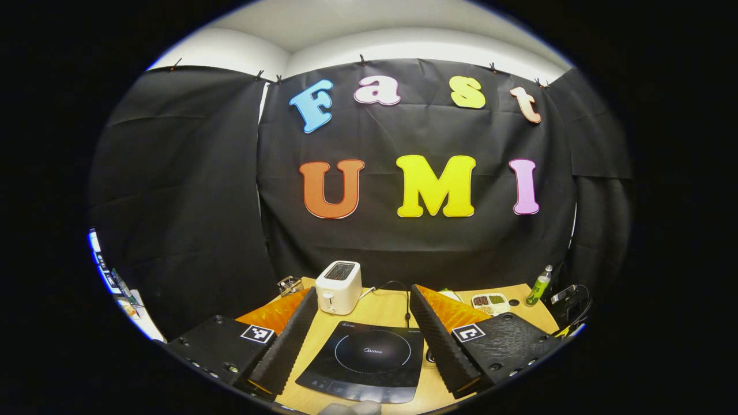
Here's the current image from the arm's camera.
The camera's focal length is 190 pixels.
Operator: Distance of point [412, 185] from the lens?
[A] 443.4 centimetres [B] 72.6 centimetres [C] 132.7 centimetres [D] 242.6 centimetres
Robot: B
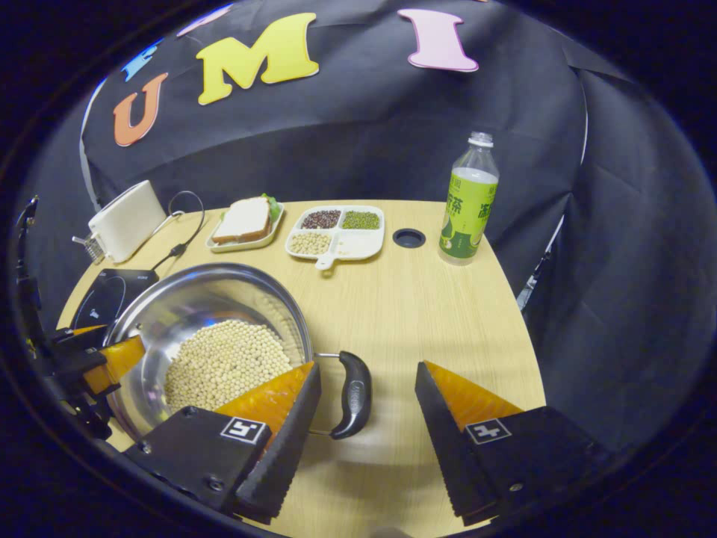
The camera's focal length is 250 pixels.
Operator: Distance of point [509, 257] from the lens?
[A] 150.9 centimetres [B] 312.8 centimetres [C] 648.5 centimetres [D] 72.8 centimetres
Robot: D
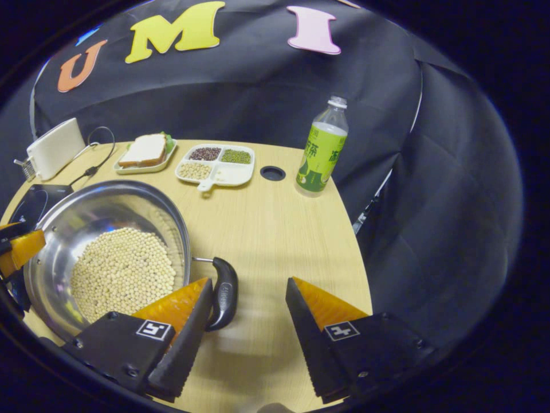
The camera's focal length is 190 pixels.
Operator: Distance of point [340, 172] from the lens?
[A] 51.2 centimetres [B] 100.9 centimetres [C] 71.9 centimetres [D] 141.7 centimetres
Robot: C
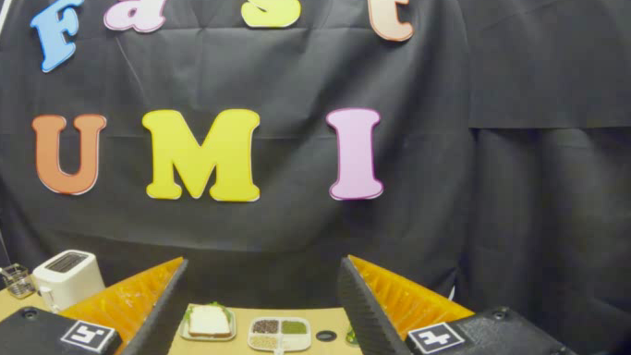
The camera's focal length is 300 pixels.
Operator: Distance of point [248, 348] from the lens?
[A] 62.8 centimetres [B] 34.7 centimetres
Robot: A
